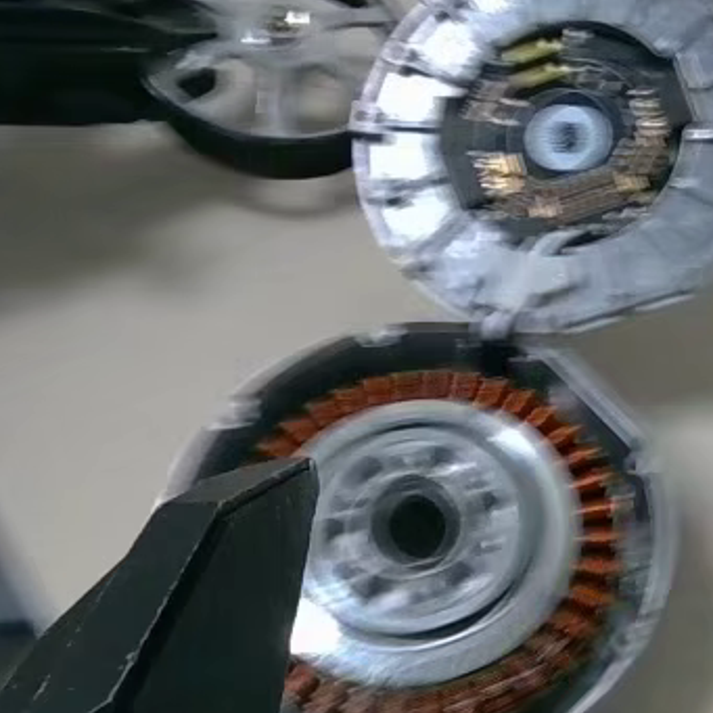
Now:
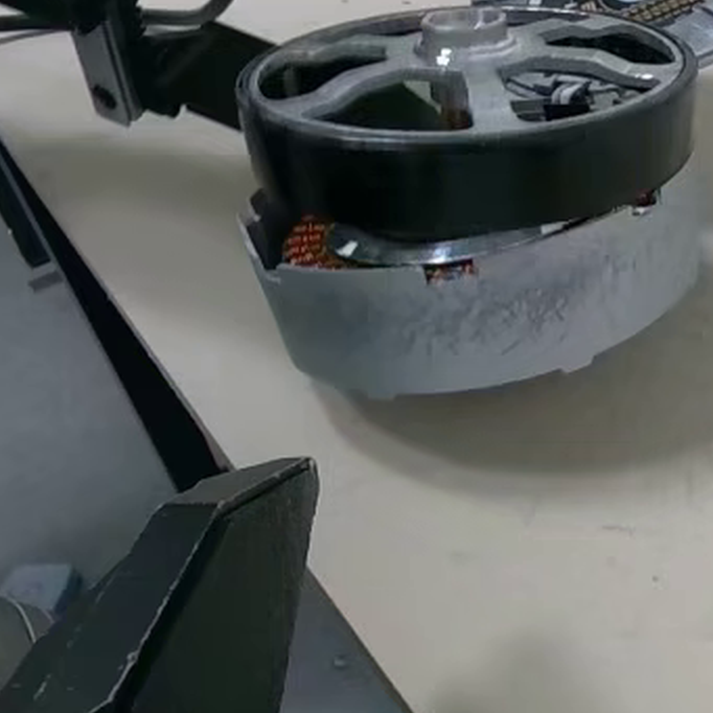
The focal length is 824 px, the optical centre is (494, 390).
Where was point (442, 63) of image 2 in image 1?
moved
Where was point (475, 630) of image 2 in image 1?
out of view
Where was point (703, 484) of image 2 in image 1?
out of view
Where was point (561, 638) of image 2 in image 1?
out of view
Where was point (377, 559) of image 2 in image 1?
out of view
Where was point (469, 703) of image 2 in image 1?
out of view
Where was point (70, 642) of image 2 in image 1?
on the gripper
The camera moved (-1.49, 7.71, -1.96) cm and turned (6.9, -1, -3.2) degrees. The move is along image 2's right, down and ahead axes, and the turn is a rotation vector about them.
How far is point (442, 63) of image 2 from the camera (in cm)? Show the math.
In image 1: it moved, so can't triangulate
Estimated depth: about 14.4 cm
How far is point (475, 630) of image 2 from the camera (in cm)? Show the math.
In image 1: out of view, so can't triangulate
Estimated depth: about 13.5 cm
